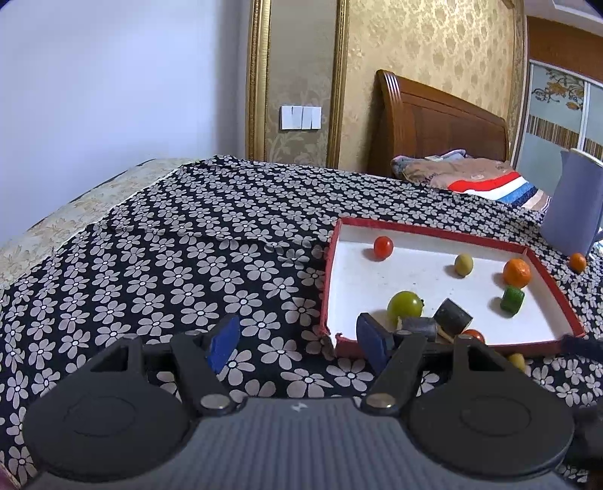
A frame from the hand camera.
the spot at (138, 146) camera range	78cm
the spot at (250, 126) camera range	89cm
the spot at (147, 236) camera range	37cm
